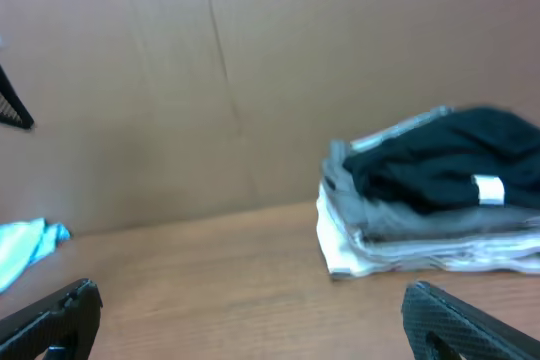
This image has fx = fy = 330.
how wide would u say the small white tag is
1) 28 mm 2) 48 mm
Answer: 1
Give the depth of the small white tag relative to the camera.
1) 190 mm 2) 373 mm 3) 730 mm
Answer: 2
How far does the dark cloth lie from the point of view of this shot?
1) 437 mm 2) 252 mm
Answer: 1
